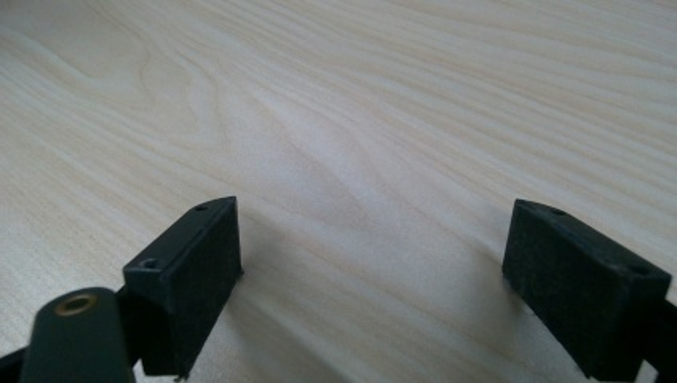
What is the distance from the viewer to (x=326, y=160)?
121 millimetres

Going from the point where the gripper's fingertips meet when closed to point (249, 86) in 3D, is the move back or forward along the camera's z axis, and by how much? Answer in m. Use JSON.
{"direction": "forward", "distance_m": 0.026}

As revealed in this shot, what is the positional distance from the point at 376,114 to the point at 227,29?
81 mm

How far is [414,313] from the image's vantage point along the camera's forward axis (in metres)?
0.095

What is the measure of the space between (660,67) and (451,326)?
14.5 centimetres

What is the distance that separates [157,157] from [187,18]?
7.8 cm

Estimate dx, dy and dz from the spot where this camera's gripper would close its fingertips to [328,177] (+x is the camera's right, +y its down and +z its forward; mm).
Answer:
(-12, -11, 5)

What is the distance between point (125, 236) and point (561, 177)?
143 mm

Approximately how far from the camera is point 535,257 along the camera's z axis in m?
0.077

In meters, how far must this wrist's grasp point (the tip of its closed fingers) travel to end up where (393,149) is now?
0.026

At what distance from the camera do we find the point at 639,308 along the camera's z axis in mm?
57

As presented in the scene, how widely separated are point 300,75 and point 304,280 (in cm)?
8.4

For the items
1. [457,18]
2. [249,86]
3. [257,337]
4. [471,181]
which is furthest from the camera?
[457,18]

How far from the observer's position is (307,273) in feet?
0.331

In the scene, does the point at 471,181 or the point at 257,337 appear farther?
the point at 471,181

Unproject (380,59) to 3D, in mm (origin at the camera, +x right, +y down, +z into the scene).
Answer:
(18, -55, 146)

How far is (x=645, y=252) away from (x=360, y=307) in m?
0.088

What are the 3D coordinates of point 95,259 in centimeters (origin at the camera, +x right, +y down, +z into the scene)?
(-7.3, 2.0, 10.3)

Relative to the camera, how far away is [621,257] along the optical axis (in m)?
0.061

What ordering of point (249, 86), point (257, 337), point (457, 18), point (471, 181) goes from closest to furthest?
point (257, 337)
point (471, 181)
point (249, 86)
point (457, 18)

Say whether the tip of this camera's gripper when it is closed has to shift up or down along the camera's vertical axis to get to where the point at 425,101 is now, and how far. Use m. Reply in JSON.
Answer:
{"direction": "up", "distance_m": 0.041}

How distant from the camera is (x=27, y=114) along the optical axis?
131 mm

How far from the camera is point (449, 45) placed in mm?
150

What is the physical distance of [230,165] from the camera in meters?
0.119

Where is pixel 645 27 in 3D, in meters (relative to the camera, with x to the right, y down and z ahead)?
(0.139, -0.074, 0.157)
